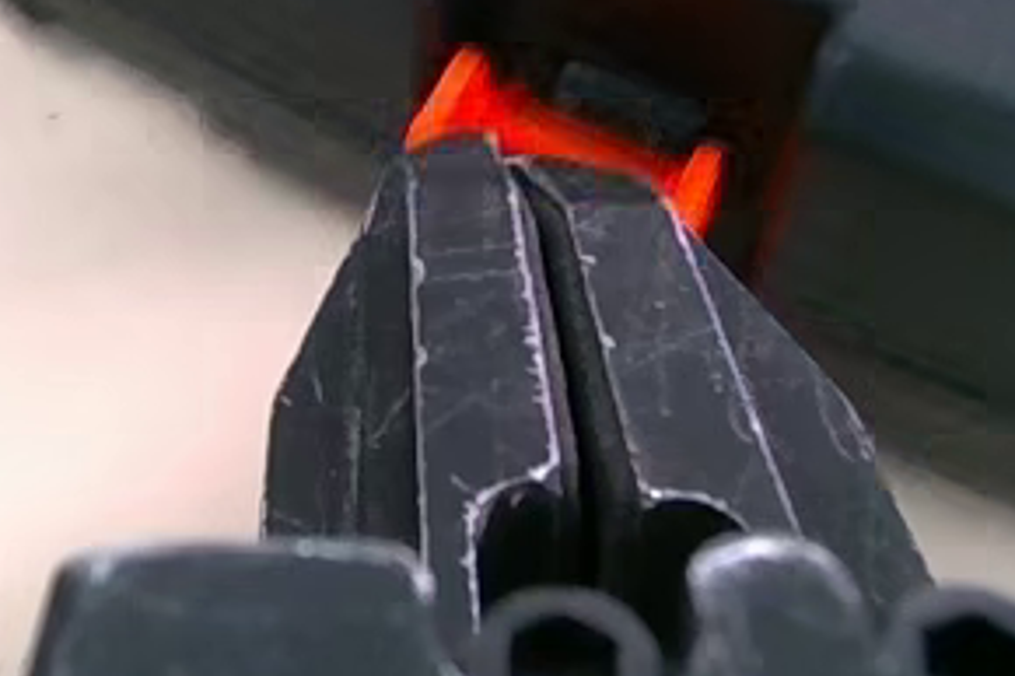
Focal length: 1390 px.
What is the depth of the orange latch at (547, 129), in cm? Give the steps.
Actual span: about 2.9 cm
Opposite edges: (431, 95), (723, 182)
Apparent span = sqrt((723 - 431)^2 + (182 - 95)^2) = 305 px
Depth = focal length * actual span / apparent span = 1390 * 2.9 / 305 = 13.2 cm
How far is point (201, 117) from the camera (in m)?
0.203
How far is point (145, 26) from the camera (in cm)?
17.8
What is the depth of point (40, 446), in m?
0.175
